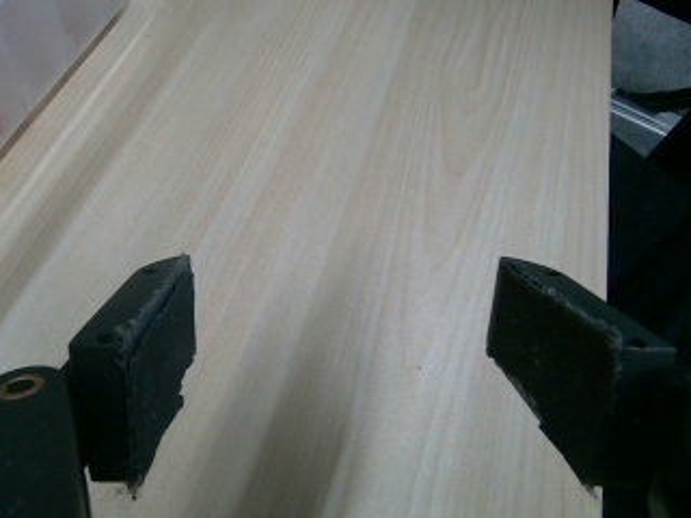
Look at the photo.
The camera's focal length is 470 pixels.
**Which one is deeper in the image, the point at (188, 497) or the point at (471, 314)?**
The point at (471, 314).

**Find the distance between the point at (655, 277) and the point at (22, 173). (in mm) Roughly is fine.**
About 314 millimetres.

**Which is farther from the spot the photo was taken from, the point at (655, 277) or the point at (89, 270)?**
The point at (655, 277).

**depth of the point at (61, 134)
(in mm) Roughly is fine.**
About 156 millimetres.

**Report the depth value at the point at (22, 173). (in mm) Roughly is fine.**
About 146 millimetres.

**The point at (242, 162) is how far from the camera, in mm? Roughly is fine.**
About 171 millimetres.

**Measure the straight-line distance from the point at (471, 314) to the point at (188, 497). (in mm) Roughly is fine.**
About 108 millimetres.

